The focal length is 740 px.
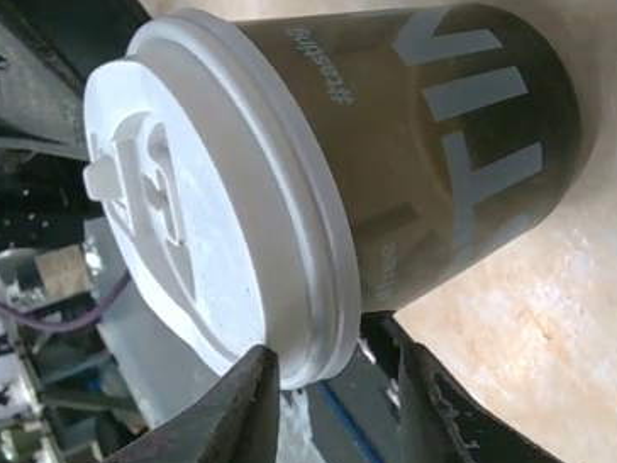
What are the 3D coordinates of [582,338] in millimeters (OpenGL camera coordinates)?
(83, -32, -216)

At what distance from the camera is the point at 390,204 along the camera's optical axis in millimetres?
147

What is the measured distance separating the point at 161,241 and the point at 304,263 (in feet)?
0.180

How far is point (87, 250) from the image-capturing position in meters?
0.858

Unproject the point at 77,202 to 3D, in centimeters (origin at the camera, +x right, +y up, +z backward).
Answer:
(-13.8, 1.7, -45.2)

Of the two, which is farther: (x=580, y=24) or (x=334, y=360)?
(x=580, y=24)

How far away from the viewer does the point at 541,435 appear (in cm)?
24.9

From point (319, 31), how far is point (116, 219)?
74 millimetres

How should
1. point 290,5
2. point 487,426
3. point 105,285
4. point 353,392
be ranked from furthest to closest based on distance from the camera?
point 105,285 > point 353,392 > point 290,5 > point 487,426

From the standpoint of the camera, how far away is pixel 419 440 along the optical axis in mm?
107

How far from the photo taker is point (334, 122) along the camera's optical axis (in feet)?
0.469

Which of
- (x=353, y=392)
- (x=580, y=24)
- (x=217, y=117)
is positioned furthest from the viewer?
(x=353, y=392)

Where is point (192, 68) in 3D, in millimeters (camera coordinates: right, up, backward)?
(-21, 30, -140)

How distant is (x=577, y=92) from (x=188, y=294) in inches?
4.43

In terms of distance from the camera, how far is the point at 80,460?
11.182 ft

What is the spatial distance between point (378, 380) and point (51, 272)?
1.999 ft

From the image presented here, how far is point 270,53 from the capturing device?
14.5 cm

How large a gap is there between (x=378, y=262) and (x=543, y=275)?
0.314 feet

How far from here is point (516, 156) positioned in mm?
169

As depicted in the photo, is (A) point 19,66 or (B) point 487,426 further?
(A) point 19,66

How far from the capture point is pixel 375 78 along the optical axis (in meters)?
0.153

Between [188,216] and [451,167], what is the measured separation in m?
0.056
